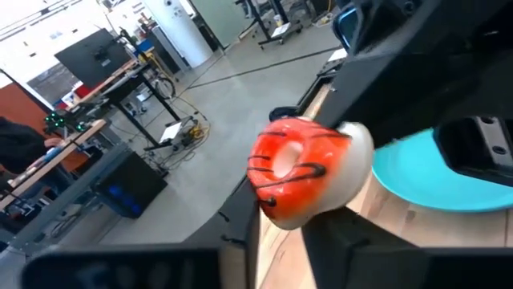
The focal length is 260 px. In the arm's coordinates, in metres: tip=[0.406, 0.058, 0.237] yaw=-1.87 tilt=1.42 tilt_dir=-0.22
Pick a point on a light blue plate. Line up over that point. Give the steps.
Light blue plate: pixel (414, 173)
Spot straight below the gripper: (282, 192)
Error right in the image: about 0.117 m
Error up in the image: about 0.192 m
Image right, in the arm's axes = (cos(yaw), sin(yaw)) = (cos(-1.87), sin(-1.87)) = (-0.295, -0.956)
Image up, in the arm's axes = (-sin(yaw), cos(yaw)) = (0.956, -0.295)
Move = error right * image right + error up * image up = 0.117 * (-0.295, -0.956) + 0.192 * (0.956, -0.295) = (0.149, -0.168) m
Target = tip + move = (0.406, 0.058) + (0.149, -0.168) = (0.555, -0.110) m
Length of the move = sqrt(0.149^2 + (-0.168)^2) = 0.225 m
Already lined up (within 0.02 m)? 0.225 >= 0.02, so no
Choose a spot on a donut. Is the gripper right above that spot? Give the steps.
Donut: pixel (310, 159)
Spot straight below the gripper: (282, 192)
Error right in the image: about 0.017 m
Error up in the image: about -0.019 m (measured parallel to the ground, though from here the point appears above the landing spot)
Image right, in the arm's axes = (cos(yaw), sin(yaw)) = (cos(-1.87), sin(-1.87)) = (-0.295, -0.956)
Image up, in the arm's axes = (-sin(yaw), cos(yaw)) = (0.956, -0.295)
Move = error right * image right + error up * image up = 0.017 * (-0.295, -0.956) + (-0.019) * (0.956, -0.295) = (-0.023, -0.011) m
Target = tip + move = (0.406, 0.058) + (-0.023, -0.011) = (0.383, 0.047) m
Length of the move = sqrt((-0.023)^2 + (-0.011)^2) = 0.025 m
Lined up (within 0.02 m)? 0.025 >= 0.02, so no
